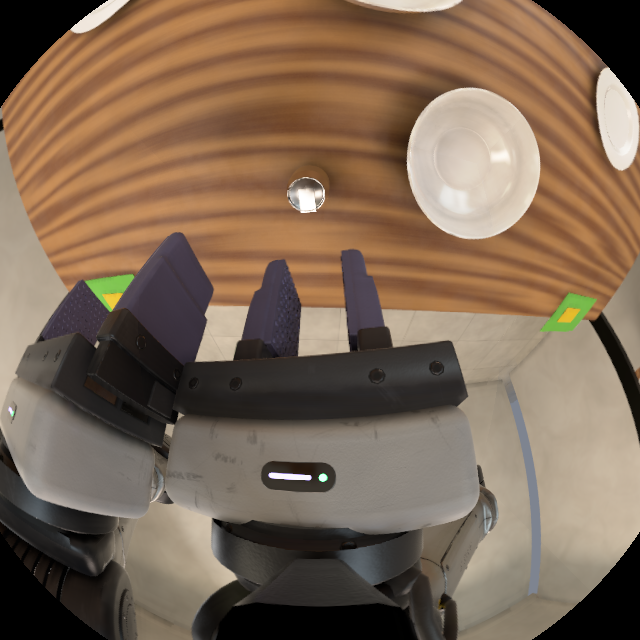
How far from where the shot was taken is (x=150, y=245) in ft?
0.890

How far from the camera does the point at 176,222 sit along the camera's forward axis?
0.248 m

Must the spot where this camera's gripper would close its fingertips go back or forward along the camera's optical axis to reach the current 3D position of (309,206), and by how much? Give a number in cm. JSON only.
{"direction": "forward", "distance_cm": 6.1}

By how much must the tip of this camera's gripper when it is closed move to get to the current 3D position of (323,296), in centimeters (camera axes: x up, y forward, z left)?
(1.3, 21.6, -0.6)

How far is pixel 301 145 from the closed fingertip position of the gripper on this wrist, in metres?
0.166

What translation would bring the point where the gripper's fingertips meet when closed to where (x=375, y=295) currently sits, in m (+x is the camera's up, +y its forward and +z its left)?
(-0.013, -0.040, -0.022)

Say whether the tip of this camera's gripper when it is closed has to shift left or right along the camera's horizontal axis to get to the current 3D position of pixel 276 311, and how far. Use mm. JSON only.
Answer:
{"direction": "left", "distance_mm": 18}

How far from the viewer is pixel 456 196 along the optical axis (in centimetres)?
20.4

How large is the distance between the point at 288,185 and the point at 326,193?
35 millimetres

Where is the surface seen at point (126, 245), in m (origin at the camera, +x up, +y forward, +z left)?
(0.120, 0.266, 0.311)

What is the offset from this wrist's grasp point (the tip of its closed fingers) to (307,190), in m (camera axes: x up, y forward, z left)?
(0.090, 0.050, 0.010)

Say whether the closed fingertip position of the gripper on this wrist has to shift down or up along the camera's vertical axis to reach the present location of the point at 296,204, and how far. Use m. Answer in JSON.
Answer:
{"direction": "up", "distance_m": 0.082}

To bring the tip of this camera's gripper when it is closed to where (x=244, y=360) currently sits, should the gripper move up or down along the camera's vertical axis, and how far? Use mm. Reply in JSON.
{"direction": "down", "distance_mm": 36}

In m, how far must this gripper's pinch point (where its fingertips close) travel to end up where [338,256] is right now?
0.174

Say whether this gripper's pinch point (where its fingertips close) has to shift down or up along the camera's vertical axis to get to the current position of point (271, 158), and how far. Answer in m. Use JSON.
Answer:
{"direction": "up", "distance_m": 0.147}

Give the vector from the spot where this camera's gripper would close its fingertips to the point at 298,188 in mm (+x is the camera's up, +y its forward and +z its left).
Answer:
(92, 49, 18)

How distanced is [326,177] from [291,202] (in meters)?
0.044

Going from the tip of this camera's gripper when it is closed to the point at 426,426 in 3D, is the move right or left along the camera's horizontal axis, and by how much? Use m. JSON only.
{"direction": "right", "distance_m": 0.027}

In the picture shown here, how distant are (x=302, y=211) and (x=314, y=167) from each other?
0.049m

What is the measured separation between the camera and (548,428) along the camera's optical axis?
132.8cm
